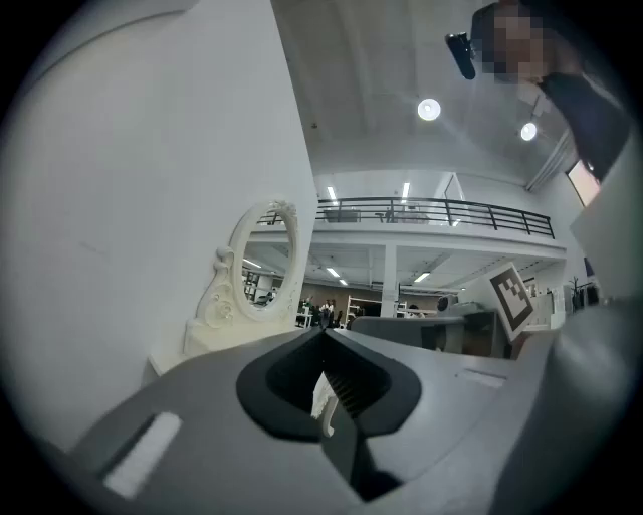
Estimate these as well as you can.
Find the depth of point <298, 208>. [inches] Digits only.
45.3
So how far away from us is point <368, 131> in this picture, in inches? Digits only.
133.5
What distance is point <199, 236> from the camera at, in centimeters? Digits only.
45.8
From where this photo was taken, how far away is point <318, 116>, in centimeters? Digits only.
334.8
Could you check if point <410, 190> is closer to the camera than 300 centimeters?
no
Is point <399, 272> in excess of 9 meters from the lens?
no
